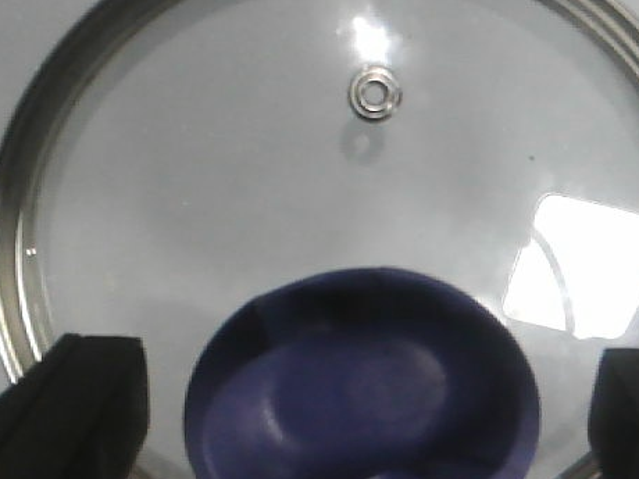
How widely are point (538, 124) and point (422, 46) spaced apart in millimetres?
33

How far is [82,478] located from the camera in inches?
3.24

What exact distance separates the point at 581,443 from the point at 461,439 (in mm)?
78

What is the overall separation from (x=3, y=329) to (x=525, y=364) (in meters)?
0.13

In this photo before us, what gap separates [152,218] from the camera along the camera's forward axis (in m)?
0.17

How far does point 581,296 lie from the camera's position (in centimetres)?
17.1

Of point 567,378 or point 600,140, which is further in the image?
point 567,378

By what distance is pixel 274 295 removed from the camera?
0.375ft

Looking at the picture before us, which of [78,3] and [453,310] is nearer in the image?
[453,310]

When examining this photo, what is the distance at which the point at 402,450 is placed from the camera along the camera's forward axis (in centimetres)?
13.0

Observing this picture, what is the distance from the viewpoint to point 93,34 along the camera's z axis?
15.3cm

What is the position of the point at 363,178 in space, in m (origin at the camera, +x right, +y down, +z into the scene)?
(0.011, -0.015, 0.163)

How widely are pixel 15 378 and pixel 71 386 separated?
96mm

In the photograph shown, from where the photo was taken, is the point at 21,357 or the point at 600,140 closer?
the point at 600,140

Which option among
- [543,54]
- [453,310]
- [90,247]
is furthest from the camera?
[90,247]

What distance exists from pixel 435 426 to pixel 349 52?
0.273 ft

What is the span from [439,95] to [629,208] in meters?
0.06

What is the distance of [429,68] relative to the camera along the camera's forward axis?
153 mm

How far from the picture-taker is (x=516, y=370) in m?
0.12

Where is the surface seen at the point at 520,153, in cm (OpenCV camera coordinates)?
(4.8, -2.0, 15.9)

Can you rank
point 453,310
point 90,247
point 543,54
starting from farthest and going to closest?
point 90,247
point 543,54
point 453,310

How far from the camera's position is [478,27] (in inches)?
5.90

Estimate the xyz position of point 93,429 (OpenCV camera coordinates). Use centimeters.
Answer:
(-2.7, 2.3, 8.6)
